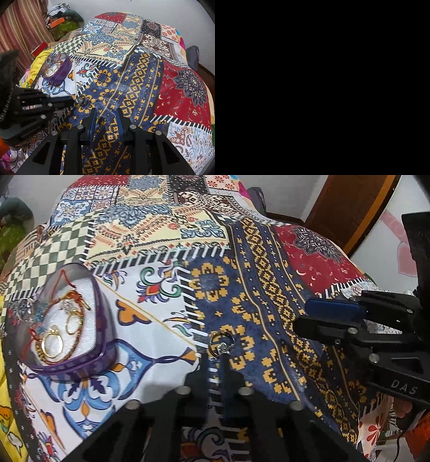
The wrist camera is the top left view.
Relative to the camera, pixel (141, 35) sits at a depth of 42.0cm.
The distance from the camera to pixel (56, 114) is 15.3cm.
In this image, the depth of the patchwork bedspread @ (135, 84) is roughly 17.1cm.
From the viewpoint of this photo, pixel (104, 95) is 17.1cm away.
Relative to the camera, pixel (135, 126) sits at a depth of 7.7cm.
Measured point to point, pixel (50, 102) and the patchwork bedspread @ (135, 84) are 16.4cm apart.
